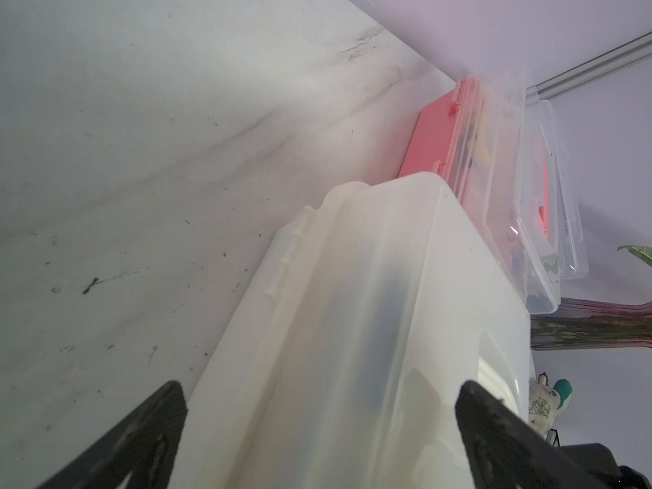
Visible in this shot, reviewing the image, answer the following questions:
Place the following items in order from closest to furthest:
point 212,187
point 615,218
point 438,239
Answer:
point 438,239
point 212,187
point 615,218

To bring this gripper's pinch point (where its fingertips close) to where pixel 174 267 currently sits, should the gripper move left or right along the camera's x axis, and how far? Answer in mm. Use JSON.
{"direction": "left", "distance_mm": 90}

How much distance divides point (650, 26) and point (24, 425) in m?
0.917

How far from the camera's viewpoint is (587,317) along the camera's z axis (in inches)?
19.37

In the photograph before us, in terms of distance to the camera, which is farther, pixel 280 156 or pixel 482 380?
pixel 280 156

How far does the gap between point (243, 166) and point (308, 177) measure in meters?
0.061

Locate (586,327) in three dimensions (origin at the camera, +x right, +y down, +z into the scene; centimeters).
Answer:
(46.6, 13.9, 49.0)

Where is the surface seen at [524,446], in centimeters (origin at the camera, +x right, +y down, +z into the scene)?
(4.8, 4.6, 6.6)

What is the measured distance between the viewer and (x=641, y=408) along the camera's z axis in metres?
0.551

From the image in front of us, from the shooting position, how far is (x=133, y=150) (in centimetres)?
15.6

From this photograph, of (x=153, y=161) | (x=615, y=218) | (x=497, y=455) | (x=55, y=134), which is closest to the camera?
(x=497, y=455)

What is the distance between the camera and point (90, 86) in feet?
0.481

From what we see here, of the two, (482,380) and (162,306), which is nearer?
(482,380)

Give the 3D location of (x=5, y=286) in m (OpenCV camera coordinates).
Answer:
(-0.138, 0.017, 0.118)

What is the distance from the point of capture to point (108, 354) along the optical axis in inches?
5.42

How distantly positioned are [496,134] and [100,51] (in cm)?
33.2

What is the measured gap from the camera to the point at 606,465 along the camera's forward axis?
0.710 feet

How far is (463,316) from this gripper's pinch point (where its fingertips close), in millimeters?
67

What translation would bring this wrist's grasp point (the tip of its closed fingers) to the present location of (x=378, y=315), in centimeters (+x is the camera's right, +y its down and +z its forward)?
(1.9, -2.5, 0.7)

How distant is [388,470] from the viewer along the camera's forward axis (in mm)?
86

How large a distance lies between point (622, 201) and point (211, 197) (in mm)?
768

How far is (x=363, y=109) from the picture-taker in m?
0.312

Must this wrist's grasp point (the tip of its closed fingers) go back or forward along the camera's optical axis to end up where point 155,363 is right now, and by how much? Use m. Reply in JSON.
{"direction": "forward", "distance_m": 0.054}

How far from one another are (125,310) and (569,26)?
714 mm

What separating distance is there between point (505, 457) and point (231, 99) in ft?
0.762

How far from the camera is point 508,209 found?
0.223 metres

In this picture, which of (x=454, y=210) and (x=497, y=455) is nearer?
(x=497, y=455)
